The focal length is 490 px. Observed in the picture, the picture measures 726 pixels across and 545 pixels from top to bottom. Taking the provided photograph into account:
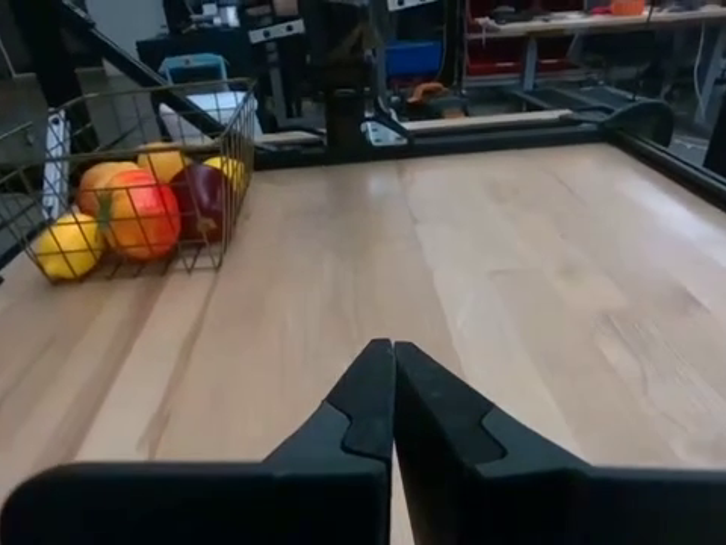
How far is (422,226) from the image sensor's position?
0.501m

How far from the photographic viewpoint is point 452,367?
1.058 feet

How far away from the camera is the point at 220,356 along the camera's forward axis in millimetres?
346

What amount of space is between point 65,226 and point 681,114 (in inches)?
154.07

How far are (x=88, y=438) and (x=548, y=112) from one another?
0.811 m

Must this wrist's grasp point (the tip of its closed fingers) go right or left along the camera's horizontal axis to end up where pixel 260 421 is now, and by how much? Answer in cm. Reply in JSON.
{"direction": "left", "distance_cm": 7.0}

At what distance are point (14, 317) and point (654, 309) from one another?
0.511m

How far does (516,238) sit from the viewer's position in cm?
46.6

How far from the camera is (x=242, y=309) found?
15.55 inches

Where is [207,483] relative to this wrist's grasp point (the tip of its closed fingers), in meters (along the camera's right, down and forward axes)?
(-0.020, -0.004, -0.074)

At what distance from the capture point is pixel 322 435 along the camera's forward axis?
0.209 feet

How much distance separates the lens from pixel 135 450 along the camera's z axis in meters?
0.278

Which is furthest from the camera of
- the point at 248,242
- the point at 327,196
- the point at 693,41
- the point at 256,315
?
the point at 693,41

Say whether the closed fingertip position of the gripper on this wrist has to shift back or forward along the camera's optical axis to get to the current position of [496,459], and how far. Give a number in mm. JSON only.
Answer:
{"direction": "back", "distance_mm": 51}

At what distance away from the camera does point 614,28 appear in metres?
2.862

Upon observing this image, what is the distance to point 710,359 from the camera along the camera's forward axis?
0.314 meters

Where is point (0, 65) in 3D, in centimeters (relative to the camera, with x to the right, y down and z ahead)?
(-293.4, -167.1, 386.8)

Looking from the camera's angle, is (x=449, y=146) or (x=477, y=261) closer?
(x=477, y=261)

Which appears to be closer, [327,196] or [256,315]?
[256,315]

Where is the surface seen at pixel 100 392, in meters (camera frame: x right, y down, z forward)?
(-0.175, 0.080, 0.320)

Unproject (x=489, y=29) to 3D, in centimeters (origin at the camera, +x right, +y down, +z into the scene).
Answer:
(78.8, -151.7, 306.5)

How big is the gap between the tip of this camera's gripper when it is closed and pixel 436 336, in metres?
0.246

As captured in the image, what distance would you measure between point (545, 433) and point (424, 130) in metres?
0.548

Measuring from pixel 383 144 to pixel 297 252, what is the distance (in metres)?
0.273

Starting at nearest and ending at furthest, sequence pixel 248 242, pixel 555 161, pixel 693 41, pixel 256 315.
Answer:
pixel 256 315 < pixel 248 242 < pixel 555 161 < pixel 693 41

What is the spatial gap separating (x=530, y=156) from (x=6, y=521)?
69.9cm
